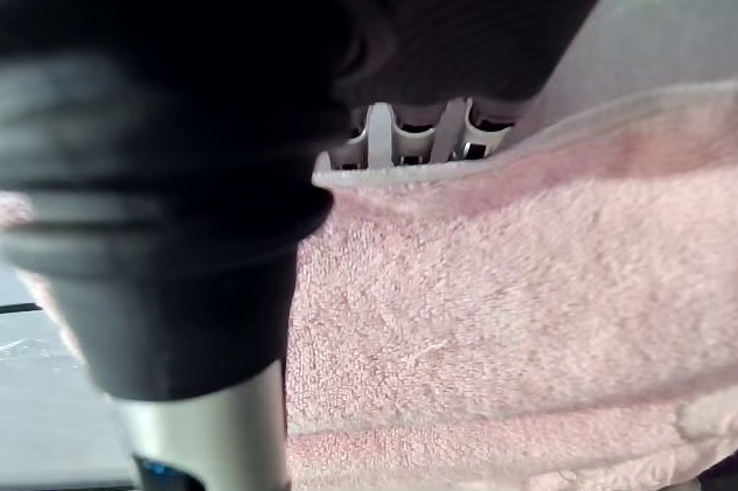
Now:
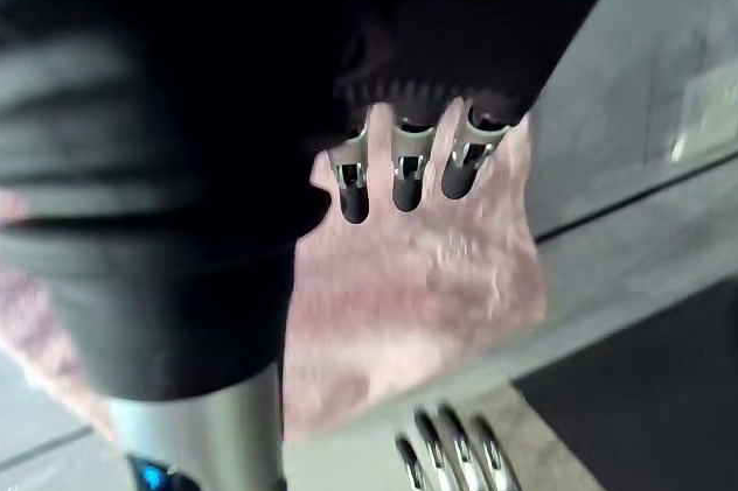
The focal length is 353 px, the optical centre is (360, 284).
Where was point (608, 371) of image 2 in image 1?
out of view
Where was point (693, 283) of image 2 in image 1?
out of view
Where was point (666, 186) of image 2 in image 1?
out of view
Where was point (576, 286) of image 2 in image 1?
out of view
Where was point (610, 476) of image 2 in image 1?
out of view
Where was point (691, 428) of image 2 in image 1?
out of view
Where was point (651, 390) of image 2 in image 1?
out of view
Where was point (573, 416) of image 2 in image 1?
out of view
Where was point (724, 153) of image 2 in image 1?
out of view
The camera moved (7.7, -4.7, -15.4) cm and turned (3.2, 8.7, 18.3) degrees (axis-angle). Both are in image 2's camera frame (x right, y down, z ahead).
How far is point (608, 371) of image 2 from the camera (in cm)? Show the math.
Match in image 1: out of view, so can't triangulate
Estimated depth ≈ 50.9 cm
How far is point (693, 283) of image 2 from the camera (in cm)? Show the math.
Match in image 1: out of view, so can't triangulate
Estimated depth ≈ 58.6 cm
